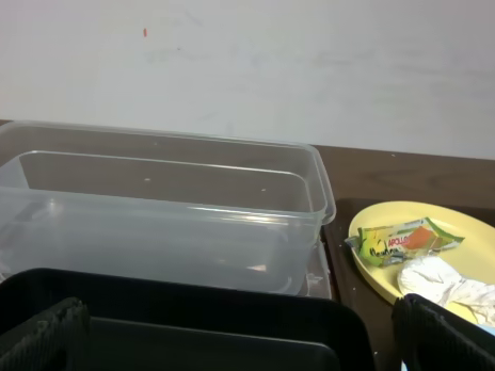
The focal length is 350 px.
Operator: Along the approach direction, how far must the gripper still advance to reach the black tray at pixel (184, 331) in cm? A rough figure will do.
Robot: 13
Operator: Would the gripper still be short of the plate at pixel (494, 254) after advancing 13 cm in the direction it points? Answer yes or no.
Robot: yes
Operator: How far do I shift left or right to line up with the black tray at pixel (184, 331) in cm? A rough figure will do.
Robot: left: 4
